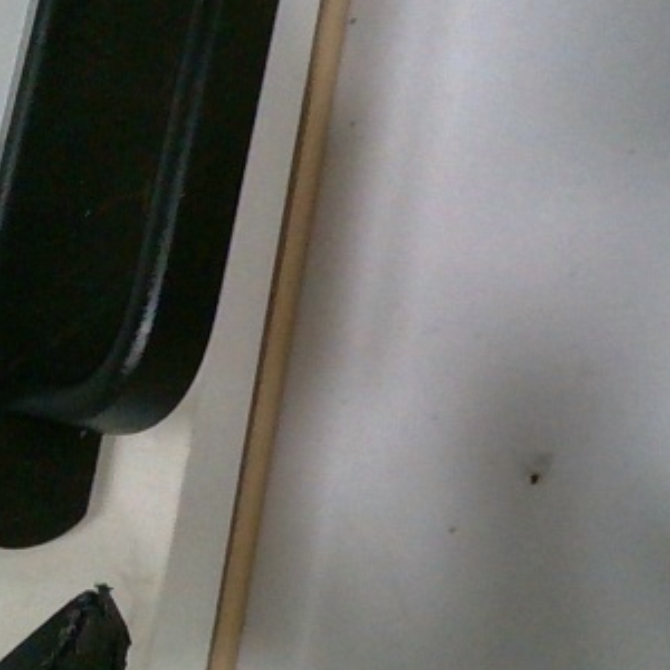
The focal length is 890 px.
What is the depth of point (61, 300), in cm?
13.9
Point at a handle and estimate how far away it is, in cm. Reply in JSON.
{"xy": [101, 251], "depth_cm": 14.3}
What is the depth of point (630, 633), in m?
0.23
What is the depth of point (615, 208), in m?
0.26
